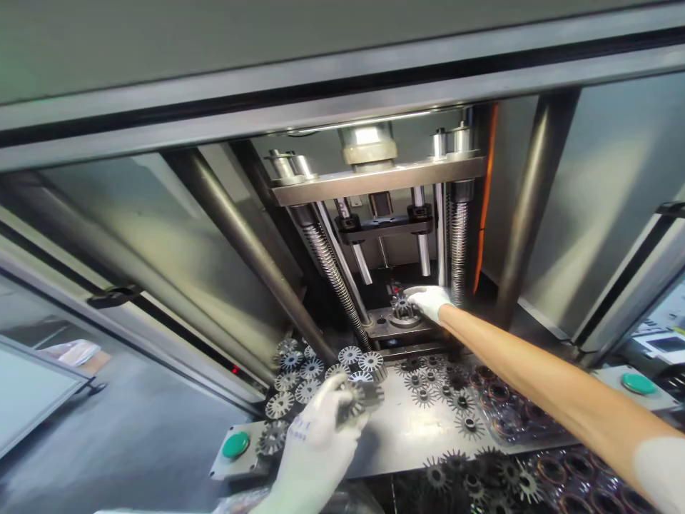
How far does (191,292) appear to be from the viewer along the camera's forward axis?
46.8cm

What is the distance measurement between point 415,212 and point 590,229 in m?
0.343

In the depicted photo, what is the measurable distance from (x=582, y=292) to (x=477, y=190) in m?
0.371

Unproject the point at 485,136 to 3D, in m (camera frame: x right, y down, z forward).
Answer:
(0.238, -0.266, 0.334)

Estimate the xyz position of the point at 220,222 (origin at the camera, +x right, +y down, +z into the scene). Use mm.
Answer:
(-138, -54, 287)

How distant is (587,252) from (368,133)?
489mm

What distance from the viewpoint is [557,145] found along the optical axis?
7.95 inches

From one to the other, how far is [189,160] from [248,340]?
1.776ft

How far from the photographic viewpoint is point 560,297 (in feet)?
1.513

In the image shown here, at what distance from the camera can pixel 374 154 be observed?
270mm

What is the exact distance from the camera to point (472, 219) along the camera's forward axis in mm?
432

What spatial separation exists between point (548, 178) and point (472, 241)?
260 mm

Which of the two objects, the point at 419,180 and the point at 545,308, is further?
the point at 545,308

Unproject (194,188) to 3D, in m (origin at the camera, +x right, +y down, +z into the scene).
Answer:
(-0.150, -0.095, 0.262)

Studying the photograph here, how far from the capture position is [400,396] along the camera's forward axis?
463mm

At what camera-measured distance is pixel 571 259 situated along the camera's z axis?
1.322 feet

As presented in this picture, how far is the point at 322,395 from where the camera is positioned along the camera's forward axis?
29.6 centimetres

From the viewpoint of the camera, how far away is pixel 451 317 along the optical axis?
1.133 feet

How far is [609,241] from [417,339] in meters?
0.471
